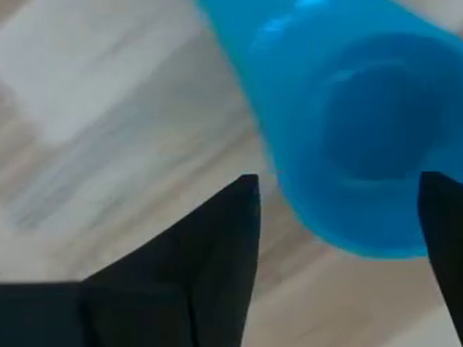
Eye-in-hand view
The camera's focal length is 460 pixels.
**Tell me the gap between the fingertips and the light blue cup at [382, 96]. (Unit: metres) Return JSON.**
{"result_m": 0.039}

